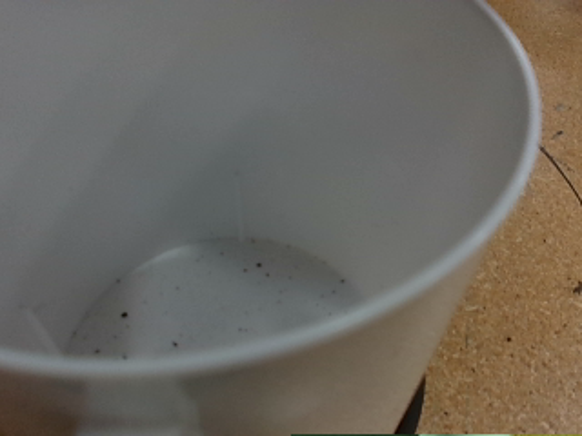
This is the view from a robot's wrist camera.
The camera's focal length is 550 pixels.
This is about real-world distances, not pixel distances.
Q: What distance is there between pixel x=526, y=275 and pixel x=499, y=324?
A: 3.3 centimetres
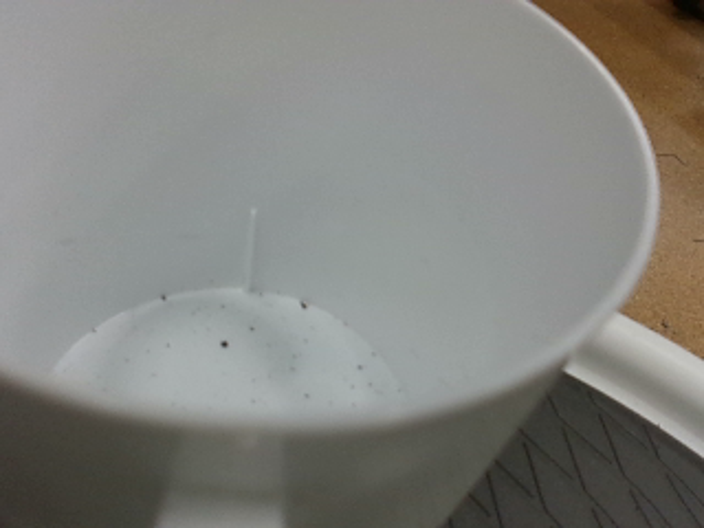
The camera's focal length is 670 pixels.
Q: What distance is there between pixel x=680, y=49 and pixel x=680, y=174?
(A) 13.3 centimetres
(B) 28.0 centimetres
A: (B) 28.0 centimetres
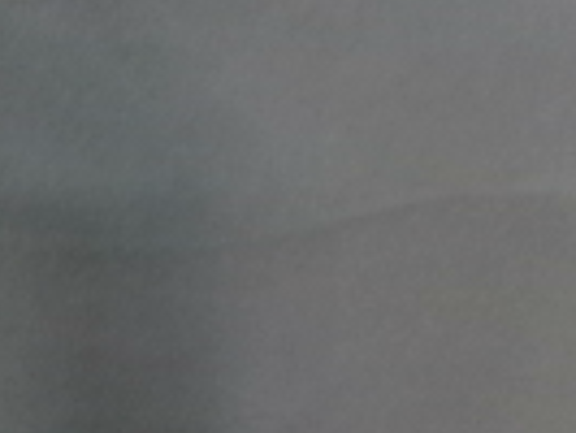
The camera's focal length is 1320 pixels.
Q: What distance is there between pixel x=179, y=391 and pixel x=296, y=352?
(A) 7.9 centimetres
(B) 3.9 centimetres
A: (B) 3.9 centimetres
